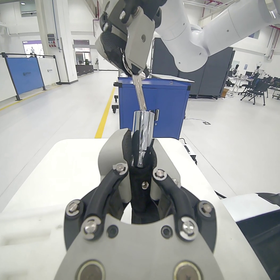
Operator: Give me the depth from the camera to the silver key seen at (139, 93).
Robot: around 12.6cm
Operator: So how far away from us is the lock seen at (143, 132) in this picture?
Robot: around 11.4cm
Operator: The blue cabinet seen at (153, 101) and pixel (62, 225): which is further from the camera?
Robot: the blue cabinet seen at (153, 101)
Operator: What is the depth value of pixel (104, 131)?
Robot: around 199.7cm
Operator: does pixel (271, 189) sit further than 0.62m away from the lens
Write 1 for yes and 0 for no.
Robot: 1
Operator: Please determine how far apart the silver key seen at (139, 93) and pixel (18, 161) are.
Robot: around 181.9cm
